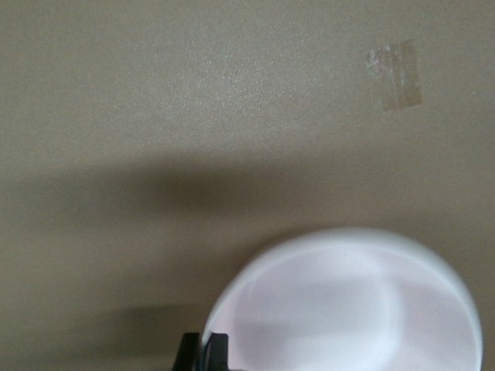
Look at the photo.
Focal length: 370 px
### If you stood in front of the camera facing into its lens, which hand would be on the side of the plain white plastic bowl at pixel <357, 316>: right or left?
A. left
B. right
A.

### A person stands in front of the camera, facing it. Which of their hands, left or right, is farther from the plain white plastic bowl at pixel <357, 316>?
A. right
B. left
A.

